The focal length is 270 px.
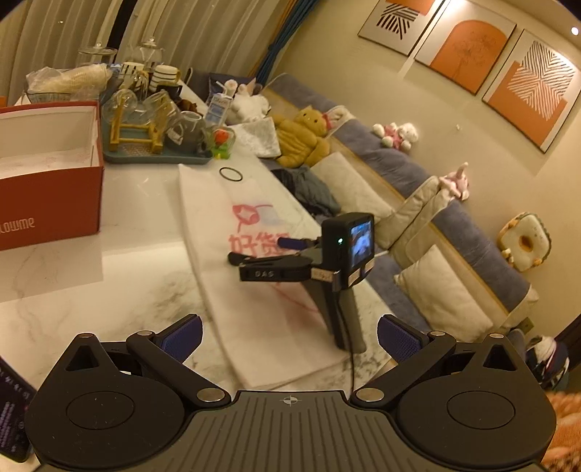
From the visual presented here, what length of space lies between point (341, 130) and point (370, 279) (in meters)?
1.015

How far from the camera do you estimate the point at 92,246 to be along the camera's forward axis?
26.8 centimetres

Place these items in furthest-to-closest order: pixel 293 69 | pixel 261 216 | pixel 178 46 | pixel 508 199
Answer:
pixel 293 69 > pixel 178 46 > pixel 508 199 > pixel 261 216

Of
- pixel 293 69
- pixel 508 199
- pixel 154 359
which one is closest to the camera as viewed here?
pixel 154 359

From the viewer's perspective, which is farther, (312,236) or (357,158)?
(357,158)

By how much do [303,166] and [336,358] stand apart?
127.3 cm

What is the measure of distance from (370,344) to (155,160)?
0.496 metres

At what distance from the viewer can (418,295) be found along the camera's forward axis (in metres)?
1.178

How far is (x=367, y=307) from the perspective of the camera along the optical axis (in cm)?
45.2

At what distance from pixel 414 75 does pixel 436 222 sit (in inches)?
41.30

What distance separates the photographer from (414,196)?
4.365ft

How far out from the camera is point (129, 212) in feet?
1.109

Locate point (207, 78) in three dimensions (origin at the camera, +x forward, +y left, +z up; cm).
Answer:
(161.4, 61.2, 127.5)

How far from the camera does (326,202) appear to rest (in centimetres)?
131.6

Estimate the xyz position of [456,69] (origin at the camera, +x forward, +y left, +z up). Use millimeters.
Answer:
(1192, -1067, 1182)

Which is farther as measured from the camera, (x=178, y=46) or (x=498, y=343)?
(x=178, y=46)

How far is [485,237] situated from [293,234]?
1.177 metres

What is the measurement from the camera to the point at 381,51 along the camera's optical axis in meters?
1.497

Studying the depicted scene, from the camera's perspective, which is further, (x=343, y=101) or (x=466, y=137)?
(x=343, y=101)

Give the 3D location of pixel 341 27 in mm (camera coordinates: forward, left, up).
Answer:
(1633, -420, 1868)

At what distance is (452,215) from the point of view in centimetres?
121.2

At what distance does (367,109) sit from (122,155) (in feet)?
5.677

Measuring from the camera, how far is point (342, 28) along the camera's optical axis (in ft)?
5.368
